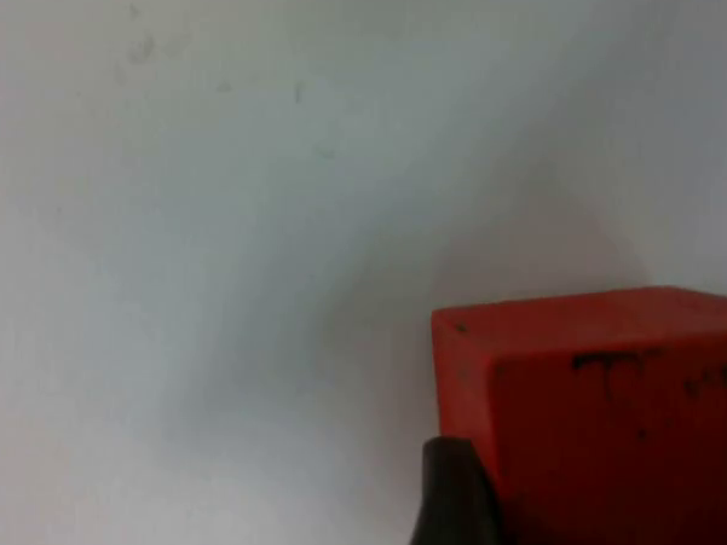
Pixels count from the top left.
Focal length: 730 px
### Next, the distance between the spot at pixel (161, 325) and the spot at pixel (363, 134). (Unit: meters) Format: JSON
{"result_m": 0.053}

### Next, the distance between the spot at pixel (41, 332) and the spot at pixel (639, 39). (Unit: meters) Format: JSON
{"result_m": 0.125}

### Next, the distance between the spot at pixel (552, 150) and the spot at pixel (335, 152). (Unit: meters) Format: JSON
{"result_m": 0.041}

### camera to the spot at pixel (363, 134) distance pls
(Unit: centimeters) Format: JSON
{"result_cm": 13.9}

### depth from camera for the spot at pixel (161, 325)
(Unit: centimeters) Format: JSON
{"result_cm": 14.0}

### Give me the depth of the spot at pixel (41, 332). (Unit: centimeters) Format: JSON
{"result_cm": 13.9}

